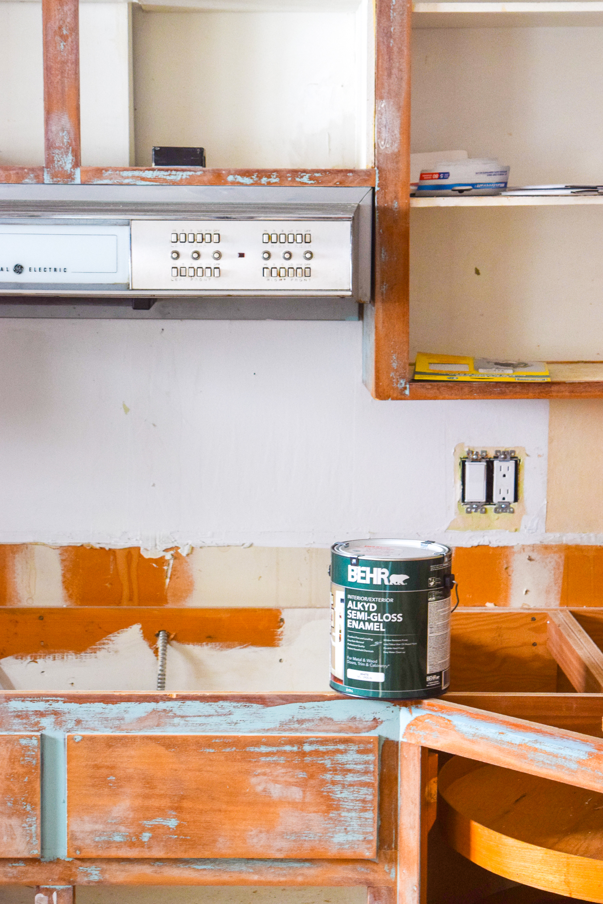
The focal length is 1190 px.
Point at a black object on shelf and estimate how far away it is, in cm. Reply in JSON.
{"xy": [179, 156], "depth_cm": 176.3}
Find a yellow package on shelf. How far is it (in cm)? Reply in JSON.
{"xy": [478, 370], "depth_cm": 184.4}
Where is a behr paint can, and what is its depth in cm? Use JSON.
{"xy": [391, 618], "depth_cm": 152.9}
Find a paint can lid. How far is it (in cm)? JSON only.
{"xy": [391, 550], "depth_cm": 160.7}
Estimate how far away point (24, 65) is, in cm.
191.7
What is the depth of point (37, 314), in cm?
199.8
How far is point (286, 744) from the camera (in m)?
1.572
